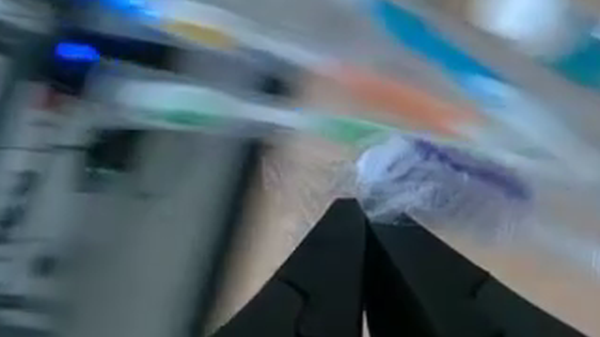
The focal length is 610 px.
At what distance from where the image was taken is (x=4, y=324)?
2.68 m

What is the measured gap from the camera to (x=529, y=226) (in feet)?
0.87

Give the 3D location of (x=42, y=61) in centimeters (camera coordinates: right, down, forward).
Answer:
(-98.7, -41.2, 229.9)

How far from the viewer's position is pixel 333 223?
0.310 feet

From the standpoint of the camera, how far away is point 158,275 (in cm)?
208.4

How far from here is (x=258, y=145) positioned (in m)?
0.42

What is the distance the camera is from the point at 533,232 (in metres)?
0.27

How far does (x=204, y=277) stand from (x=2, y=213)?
251.5cm

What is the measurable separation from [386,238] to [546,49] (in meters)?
0.13

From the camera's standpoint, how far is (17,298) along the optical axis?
271.6 cm

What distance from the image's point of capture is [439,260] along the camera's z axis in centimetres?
8.1

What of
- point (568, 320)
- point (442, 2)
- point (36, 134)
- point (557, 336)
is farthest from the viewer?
point (36, 134)

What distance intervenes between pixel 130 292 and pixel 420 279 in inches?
88.43

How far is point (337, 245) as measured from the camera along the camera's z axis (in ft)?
0.28

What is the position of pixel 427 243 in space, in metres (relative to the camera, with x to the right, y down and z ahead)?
(0.018, 0.010, 0.087)

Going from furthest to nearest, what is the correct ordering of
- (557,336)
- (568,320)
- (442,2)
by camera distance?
(442,2), (568,320), (557,336)

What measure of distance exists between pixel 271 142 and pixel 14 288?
2.64 metres

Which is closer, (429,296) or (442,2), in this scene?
(429,296)

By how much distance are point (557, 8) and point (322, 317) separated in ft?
0.51

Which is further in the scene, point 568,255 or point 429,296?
point 568,255

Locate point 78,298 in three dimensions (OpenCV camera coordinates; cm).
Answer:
(-89.9, 52.1, 252.0)

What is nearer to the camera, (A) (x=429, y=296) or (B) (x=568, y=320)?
(A) (x=429, y=296)

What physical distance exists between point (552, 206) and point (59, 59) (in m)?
2.29
